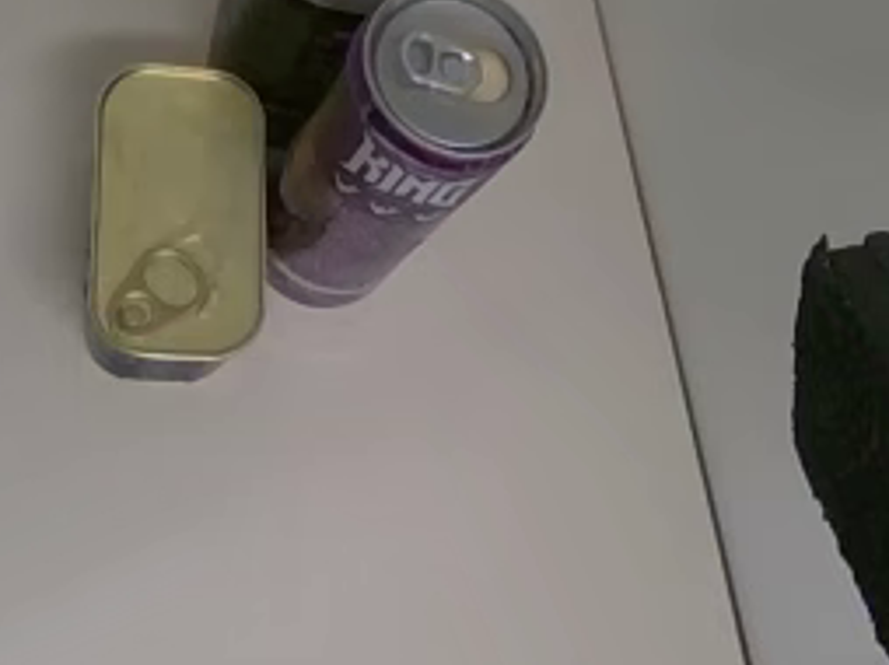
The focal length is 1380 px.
would the can located at (x=432, y=106) be more than 2.7 inches across
True or false? False
Where along the depth axis is the can located at (x=432, y=106), counting from the camera in inches? Round it. Leave out the unit. 15
